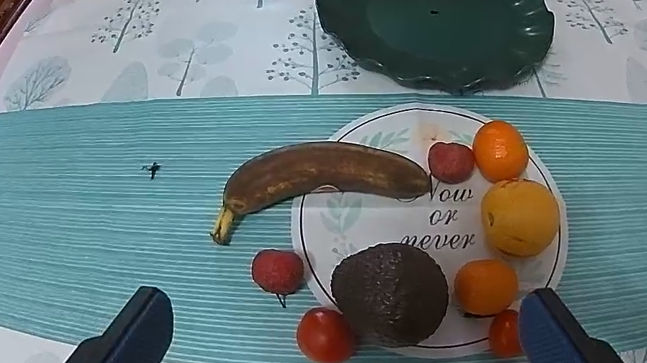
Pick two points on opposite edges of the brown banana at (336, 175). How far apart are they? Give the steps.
Real size ≈ 13.2 cm
Edges: (223, 203), (407, 158)
Size in the image = √((407 - 223)² + (203 - 158)²) = 189 px
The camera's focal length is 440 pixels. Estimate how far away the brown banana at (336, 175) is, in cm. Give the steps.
Depth = focal length × real size / size in the image = 440 × 13.2 / 189 = 30.7 cm
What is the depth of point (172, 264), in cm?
29.8
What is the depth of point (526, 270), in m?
0.286
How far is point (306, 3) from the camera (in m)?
0.457
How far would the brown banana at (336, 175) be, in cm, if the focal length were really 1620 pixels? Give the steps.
Depth = focal length × real size / size in the image = 1620 × 13.2 / 189 = 113.1 cm
